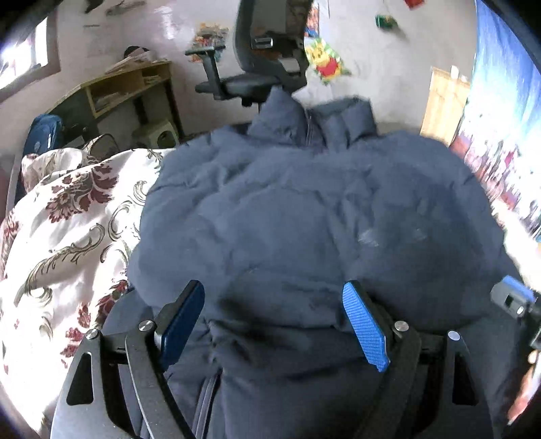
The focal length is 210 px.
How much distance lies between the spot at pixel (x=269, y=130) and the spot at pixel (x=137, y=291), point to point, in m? About 0.289 m.
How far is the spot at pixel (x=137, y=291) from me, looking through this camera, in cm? Maybe 14.9 cm.
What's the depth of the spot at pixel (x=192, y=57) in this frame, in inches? 42.7 in or so.
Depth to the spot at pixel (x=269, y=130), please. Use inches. Estimated at 12.1 in.
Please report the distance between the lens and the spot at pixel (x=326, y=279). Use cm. 12.2 cm from the camera.
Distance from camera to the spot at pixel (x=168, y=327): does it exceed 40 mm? Yes
